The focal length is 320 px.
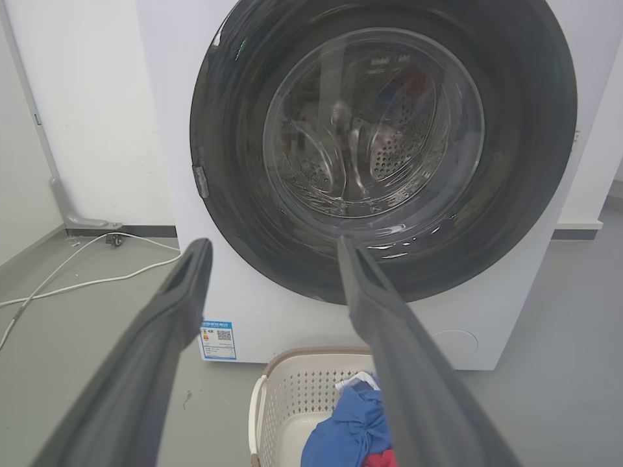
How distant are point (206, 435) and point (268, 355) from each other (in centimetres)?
18.0

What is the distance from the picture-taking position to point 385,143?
49.5cm

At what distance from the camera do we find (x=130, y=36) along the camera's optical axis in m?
0.861

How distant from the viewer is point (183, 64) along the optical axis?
0.397 m

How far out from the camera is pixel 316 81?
43.3cm

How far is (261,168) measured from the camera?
47.5 cm

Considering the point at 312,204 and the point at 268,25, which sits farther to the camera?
the point at 312,204

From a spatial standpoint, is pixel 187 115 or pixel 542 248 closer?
pixel 187 115

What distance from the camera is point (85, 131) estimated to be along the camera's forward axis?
3.295 ft

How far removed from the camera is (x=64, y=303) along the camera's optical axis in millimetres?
871

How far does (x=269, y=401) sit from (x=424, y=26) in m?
0.575

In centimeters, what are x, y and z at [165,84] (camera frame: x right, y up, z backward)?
(-19.7, 20.1, -40.8)

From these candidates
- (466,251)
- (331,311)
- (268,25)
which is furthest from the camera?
(331,311)

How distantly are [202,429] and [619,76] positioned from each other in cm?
143.1

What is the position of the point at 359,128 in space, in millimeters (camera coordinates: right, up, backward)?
(71, 159, -480)

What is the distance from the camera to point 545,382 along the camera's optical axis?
686 millimetres

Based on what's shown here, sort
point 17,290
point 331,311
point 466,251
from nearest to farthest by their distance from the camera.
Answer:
point 466,251 → point 331,311 → point 17,290

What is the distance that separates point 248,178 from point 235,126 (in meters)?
0.076

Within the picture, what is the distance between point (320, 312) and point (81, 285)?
81.1cm

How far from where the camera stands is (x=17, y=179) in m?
0.921

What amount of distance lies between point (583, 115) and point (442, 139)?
17.9 cm

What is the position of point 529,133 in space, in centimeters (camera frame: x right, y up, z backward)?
(27.6, 12.7, -41.1)

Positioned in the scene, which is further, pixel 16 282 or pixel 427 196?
pixel 16 282
